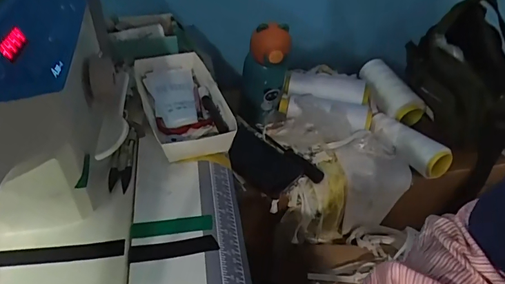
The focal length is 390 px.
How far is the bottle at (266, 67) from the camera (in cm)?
74.3
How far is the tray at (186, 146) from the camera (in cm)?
50.2
